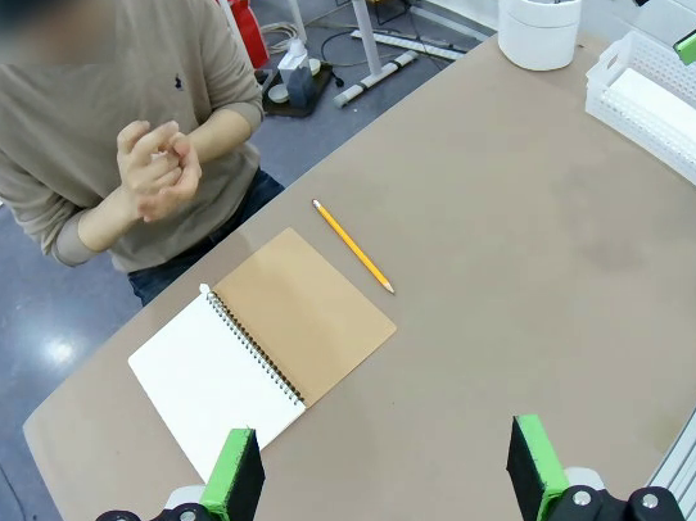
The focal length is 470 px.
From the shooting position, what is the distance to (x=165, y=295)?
0.60 m

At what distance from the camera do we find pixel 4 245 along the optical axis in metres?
1.96

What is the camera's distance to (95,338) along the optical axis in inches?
63.05

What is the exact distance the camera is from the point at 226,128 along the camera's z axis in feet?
2.33

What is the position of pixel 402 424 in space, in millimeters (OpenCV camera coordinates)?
(58, 172, 468)

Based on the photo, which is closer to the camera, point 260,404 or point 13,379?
point 260,404

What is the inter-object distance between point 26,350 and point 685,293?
2160 millimetres

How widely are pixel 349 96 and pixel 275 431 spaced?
6.037 feet

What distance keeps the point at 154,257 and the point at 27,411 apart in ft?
4.28

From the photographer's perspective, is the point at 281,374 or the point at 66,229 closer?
the point at 281,374

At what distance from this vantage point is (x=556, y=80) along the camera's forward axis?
27.46 inches

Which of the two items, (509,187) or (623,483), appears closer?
(623,483)

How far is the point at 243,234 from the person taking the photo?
62.9cm

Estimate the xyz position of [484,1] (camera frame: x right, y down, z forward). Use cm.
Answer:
(69.4, -131.8, 204.4)

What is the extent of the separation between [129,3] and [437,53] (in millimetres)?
1920

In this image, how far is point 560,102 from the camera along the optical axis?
66.8cm

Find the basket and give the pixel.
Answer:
(614, 89)

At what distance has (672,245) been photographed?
1.692 feet
